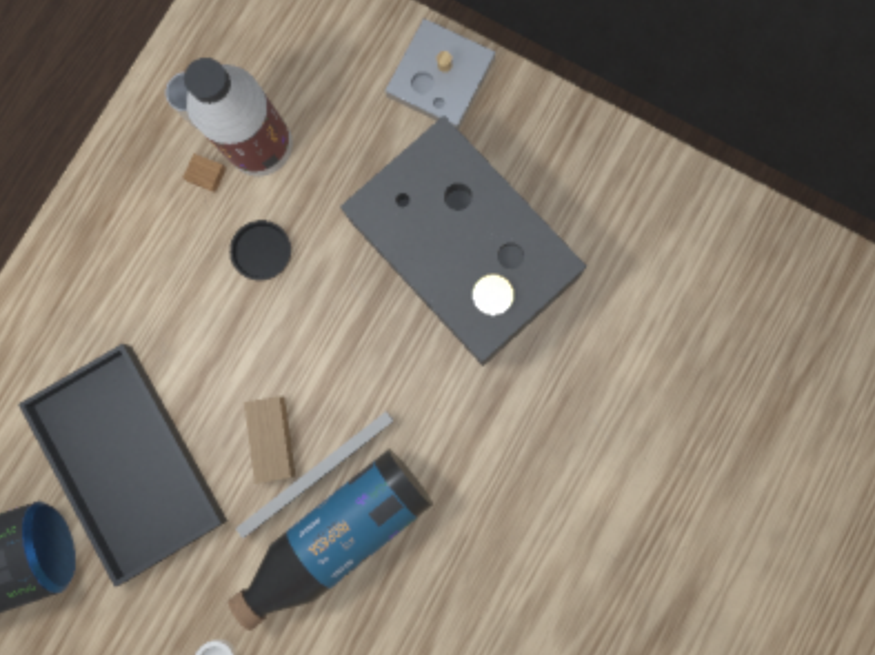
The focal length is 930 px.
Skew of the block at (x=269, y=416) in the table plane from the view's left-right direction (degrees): 81
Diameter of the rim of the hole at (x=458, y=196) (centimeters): 2.3
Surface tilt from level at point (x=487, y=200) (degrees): 0
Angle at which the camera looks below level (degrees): 83
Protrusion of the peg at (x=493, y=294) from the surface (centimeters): 0.6
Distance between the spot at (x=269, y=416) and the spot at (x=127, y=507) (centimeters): 14.2
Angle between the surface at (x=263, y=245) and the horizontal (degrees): 0
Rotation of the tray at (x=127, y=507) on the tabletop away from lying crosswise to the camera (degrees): 59
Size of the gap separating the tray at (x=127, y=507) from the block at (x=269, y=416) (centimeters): 3.9
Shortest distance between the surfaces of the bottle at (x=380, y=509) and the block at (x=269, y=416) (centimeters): 3.3
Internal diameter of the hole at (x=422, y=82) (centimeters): 2.0
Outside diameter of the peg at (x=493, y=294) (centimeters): 3.0
